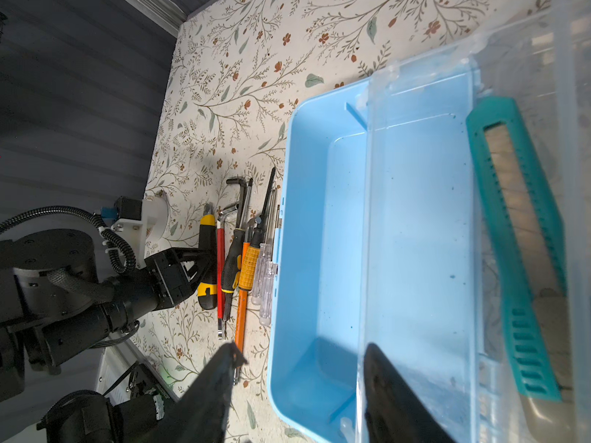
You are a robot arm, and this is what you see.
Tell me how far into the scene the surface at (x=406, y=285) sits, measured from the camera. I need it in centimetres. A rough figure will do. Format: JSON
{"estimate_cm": 23}
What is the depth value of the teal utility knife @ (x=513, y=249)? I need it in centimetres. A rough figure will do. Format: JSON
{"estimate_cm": 12}
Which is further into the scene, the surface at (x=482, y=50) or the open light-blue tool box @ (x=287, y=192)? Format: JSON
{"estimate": "open light-blue tool box @ (x=287, y=192)"}
